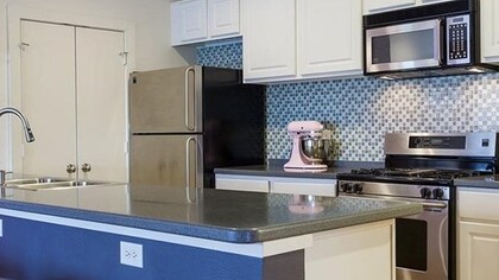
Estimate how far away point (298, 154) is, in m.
4.289
